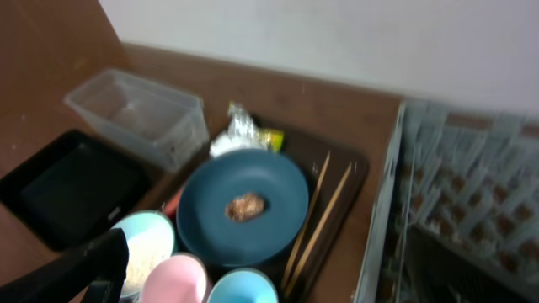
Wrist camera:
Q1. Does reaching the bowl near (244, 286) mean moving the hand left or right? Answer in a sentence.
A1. To center on the bowl near (244, 286), the arm must translate left.

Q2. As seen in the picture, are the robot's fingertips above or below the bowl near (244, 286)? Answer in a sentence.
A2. The robot's fingertips appear above the bowl near (244, 286) in the picture.

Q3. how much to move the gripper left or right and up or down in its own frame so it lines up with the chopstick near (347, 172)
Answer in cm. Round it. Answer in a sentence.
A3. The sideways and vertical offset from the gripper's axis to the chopstick near (347, 172) is 14cm to the right and 16cm down.

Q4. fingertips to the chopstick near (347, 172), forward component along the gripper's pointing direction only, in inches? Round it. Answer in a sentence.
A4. Counting only the direction the gripper points, the chopstick near (347, 172) is ahead of the jaw tips by 14in.

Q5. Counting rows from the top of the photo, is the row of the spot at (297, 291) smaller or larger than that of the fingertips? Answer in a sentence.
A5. The row number is larger for the spot at (297, 291).

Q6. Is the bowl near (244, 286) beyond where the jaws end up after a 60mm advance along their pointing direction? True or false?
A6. true

